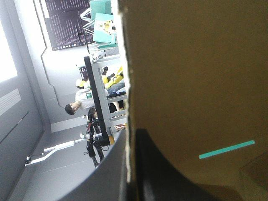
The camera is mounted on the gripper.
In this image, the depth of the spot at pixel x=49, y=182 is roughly 12 ft.
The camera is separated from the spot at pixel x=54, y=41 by 16 ft.
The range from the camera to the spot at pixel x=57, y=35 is 16 ft.
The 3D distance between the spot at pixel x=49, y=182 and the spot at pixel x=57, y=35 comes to 11 ft.
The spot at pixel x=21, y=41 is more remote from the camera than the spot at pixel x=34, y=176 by 3 ft.
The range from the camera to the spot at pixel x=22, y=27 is 16 ft.
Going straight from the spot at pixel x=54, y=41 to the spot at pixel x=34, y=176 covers 10 ft.
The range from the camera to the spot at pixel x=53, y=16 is 16 ft.
